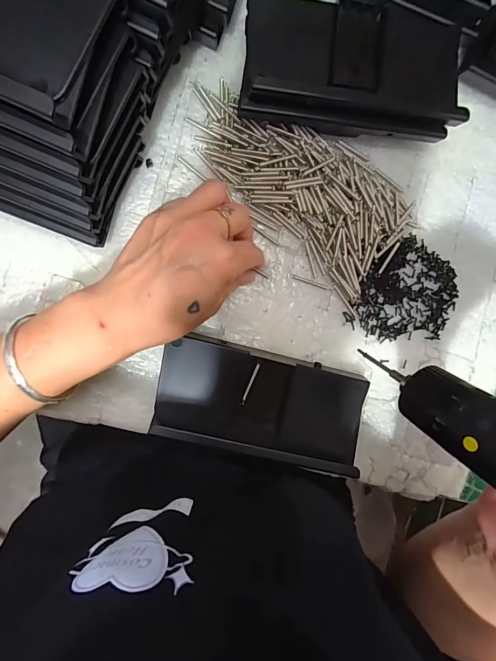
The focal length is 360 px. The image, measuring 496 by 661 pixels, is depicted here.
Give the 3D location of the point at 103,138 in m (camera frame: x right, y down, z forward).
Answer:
(-0.082, -0.110, 0.203)

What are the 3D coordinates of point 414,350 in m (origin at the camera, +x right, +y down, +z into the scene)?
(0.148, 0.018, 0.316)

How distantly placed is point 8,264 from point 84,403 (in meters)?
0.12

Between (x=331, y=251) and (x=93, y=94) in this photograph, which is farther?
(x=331, y=251)

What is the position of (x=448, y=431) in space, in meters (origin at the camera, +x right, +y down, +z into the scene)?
(0.093, 0.047, 0.166)

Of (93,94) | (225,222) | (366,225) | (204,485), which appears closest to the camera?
(93,94)

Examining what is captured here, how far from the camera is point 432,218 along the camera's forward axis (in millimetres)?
312

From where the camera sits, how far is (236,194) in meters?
0.29

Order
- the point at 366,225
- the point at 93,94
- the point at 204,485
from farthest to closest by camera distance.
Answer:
the point at 366,225 → the point at 204,485 → the point at 93,94

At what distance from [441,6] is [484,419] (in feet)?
1.07

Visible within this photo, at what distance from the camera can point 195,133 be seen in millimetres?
287

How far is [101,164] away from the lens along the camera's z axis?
0.21 metres

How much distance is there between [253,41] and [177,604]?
1.176 feet

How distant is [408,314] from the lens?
31.3 cm

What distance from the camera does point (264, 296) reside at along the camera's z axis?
0.30 m

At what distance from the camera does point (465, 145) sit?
31.3cm

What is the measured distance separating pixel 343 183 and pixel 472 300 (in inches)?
6.16

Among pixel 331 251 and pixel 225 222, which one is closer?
pixel 225 222

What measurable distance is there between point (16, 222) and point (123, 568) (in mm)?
247

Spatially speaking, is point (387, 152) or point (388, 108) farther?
point (387, 152)

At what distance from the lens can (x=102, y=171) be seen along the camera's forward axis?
22.0 cm

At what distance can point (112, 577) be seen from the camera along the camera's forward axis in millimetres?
173

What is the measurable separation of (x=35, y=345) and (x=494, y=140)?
1.316ft
